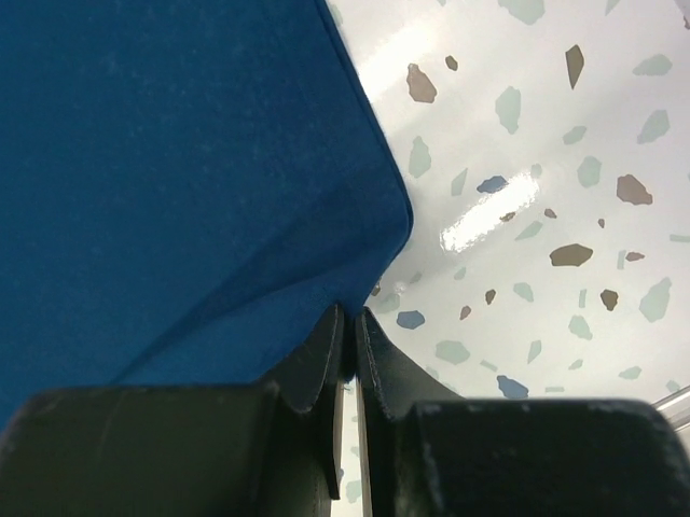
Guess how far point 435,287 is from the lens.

around 23.8 cm

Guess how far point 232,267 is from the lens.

around 24.7 cm

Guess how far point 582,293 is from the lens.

around 22.9 cm

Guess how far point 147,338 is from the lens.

around 27.0 cm

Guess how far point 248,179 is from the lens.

around 23.1 cm

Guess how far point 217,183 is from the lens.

around 23.4 cm

